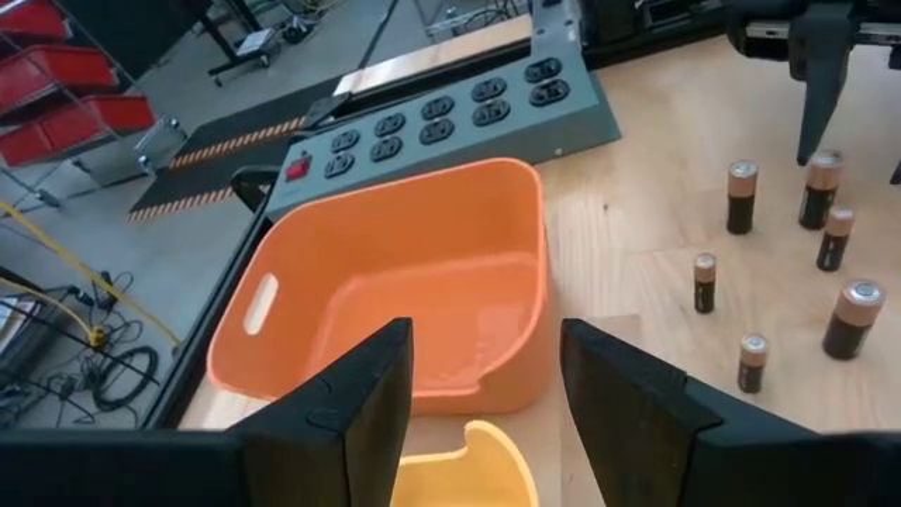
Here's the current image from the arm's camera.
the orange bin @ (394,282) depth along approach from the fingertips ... 24 centimetres
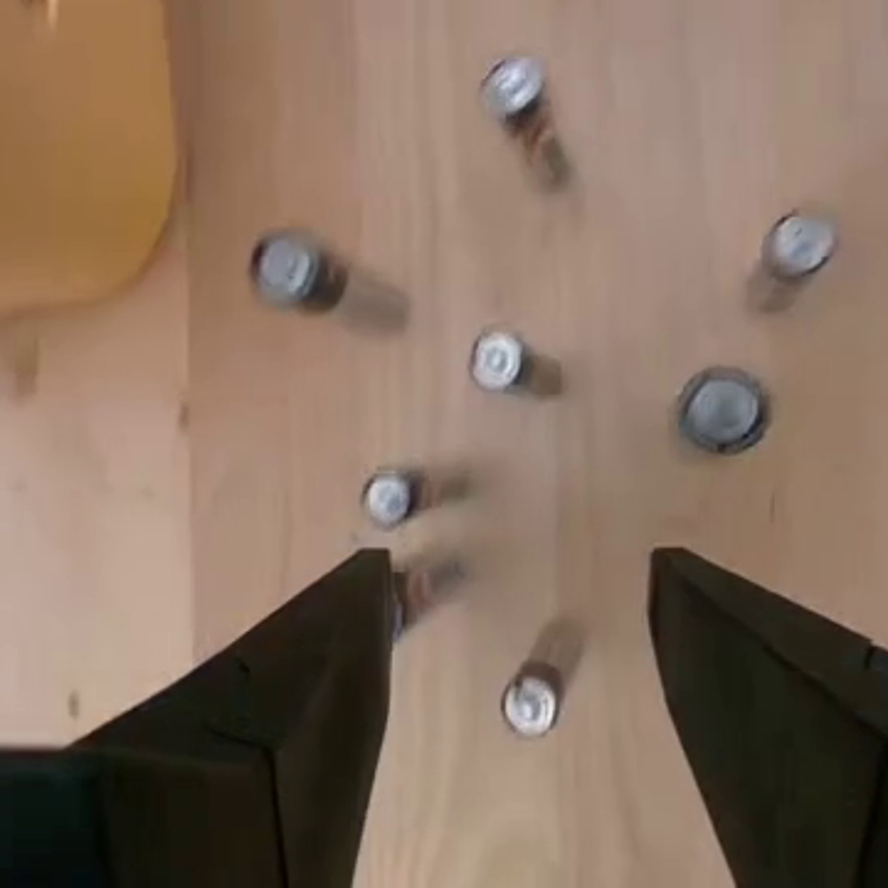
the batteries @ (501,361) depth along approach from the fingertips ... 4 centimetres
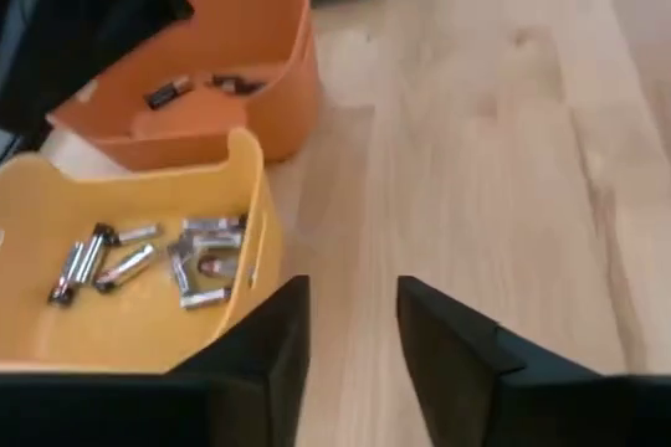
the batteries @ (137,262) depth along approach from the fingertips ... 17 centimetres
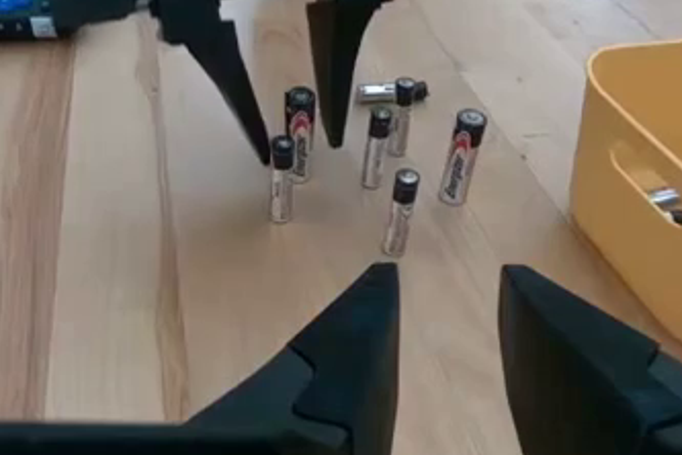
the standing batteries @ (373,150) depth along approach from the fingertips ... 21 centimetres
